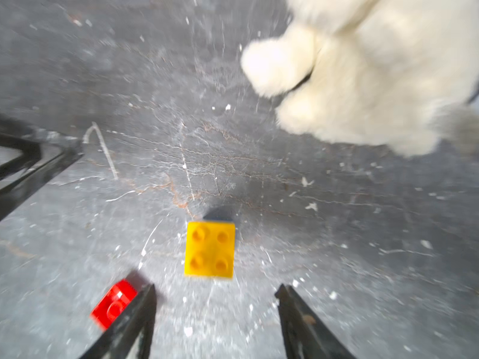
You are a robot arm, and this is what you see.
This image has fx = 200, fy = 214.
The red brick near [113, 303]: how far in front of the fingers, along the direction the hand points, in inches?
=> 2.1 in forward.
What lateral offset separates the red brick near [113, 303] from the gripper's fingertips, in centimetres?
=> Maybe 9.8 cm to the left.
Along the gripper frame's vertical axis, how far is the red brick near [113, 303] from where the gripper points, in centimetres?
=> Move 8.8 cm down.
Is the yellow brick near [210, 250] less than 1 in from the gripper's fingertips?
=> no
